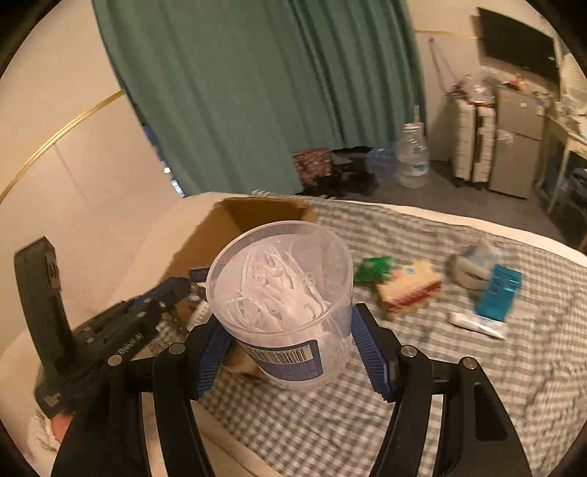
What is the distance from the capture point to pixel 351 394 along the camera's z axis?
0.279 metres

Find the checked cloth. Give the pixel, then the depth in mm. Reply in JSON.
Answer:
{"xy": [462, 345], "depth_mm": 261}

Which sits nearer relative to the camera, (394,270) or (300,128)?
(394,270)

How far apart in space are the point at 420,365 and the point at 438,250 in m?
0.398

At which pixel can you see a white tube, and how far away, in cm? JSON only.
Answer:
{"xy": [473, 325], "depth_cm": 26.4}

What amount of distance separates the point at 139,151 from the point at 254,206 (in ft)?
2.048

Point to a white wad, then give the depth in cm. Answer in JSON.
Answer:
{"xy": [473, 268], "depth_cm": 30.0}

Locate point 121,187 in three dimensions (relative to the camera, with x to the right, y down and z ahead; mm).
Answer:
(-632, -218, 634)

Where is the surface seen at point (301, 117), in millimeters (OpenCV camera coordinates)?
(60, -1035, 1613)

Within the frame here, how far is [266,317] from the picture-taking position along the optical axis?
0.281 ft

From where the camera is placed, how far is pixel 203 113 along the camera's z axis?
899mm

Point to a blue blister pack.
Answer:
(499, 294)

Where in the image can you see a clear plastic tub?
[283, 294]

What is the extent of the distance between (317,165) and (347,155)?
18.63 inches

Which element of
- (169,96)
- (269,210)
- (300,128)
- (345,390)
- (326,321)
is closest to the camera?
(326,321)

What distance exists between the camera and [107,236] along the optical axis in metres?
0.614

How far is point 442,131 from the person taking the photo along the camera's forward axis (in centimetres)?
138.0

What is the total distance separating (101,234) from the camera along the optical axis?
0.591 metres

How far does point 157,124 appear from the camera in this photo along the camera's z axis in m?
0.735

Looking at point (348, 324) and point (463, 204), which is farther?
point (463, 204)

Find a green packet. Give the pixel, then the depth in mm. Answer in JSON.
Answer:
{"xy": [376, 268], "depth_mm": 368}

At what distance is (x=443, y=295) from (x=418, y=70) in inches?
70.45

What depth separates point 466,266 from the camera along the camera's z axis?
1.022ft
